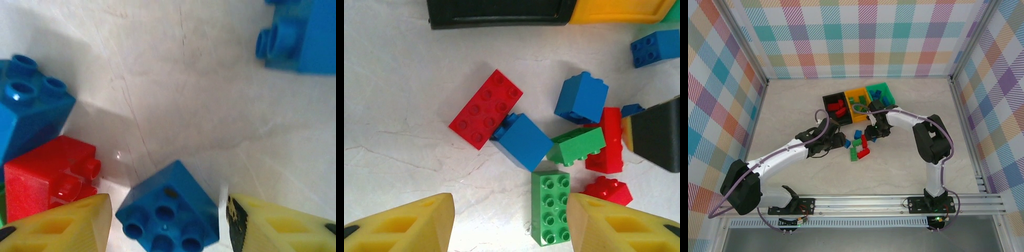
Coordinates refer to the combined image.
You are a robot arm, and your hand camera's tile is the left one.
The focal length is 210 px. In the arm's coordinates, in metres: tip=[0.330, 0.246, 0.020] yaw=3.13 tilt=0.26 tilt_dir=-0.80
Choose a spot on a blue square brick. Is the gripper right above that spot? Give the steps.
Blue square brick: pixel (167, 213)
Spot straight below the gripper: (168, 204)
Error right in the image ≈ 0.001 m
Error up in the image ≈ 0.004 m
Image right, in the arm's axes = (cos(yaw), sin(yaw)) = (cos(3.13), sin(3.13)) = (-1.000, 0.012)
Image up, in the arm's axes = (-sin(yaw), cos(yaw)) = (-0.012, -1.000)
Move = error right * image right + error up * image up = 0.001 * (-1.000, 0.012) + 0.004 * (-0.012, -1.000) = (-0.001, -0.004) m
Target = tip + move = (0.330, 0.246) + (-0.001, -0.004) = (0.329, 0.242) m
Length of the move = sqrt((-0.001)^2 + (-0.004)^2) = 0.004 m
Lined up (within 0.02 m)? 0.004 < 0.02, so yes
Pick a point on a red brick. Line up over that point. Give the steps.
Red brick: pixel (48, 179)
Spot straight below the gripper: (168, 204)
Error right in the image ≈ -0.040 m
Error up in the image ≈ 0.021 m
Image right, in the arm's axes = (cos(yaw), sin(yaw)) = (cos(3.13), sin(3.13)) = (-1.000, 0.012)
Image up, in the arm's axes = (-sin(yaw), cos(yaw)) = (-0.012, -1.000)
Move = error right * image right + error up * image up = -0.040 * (-1.000, 0.012) + 0.021 * (-0.012, -1.000) = (0.040, -0.021) m
Target = tip + move = (0.330, 0.246) + (0.040, -0.021) = (0.370, 0.225) m
Length of the move = sqrt(0.040^2 + (-0.021)^2) = 0.045 m
Lined up already (within 0.02 m)? 0.045 >= 0.02, so no
